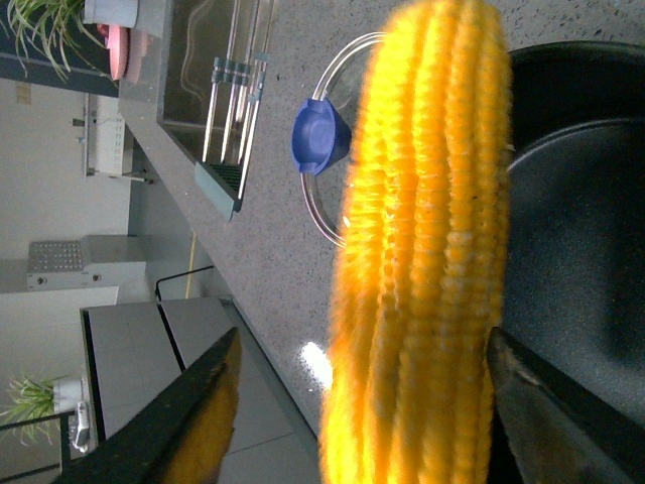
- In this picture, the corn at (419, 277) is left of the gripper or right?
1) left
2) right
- 2)
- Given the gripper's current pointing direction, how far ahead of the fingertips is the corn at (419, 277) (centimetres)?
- 1.0 centimetres
